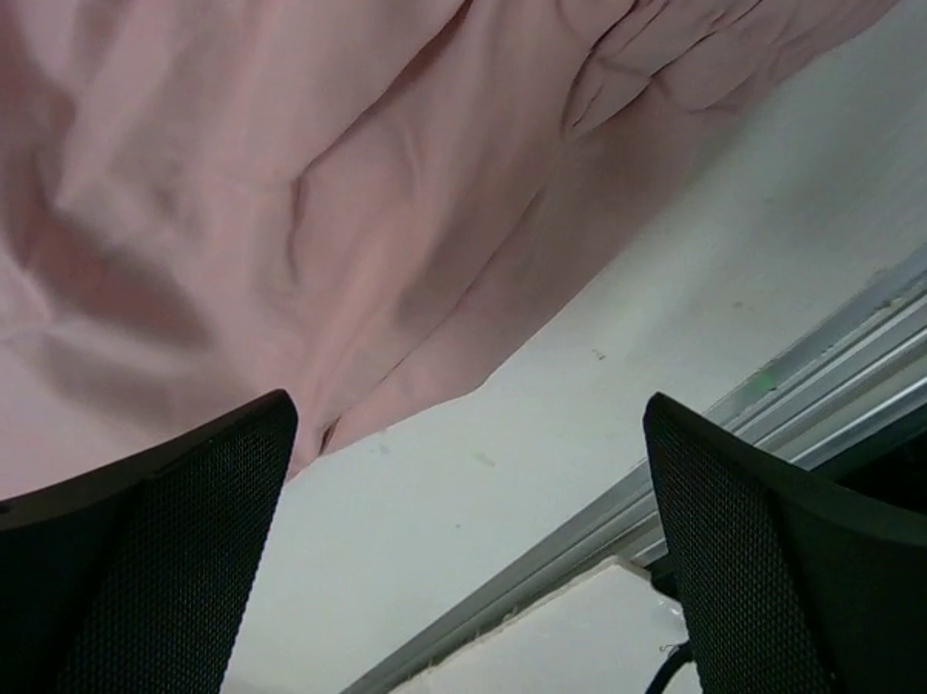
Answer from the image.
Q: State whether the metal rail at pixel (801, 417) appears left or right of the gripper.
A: Right
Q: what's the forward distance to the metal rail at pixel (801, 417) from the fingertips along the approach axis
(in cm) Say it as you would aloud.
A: Four centimetres
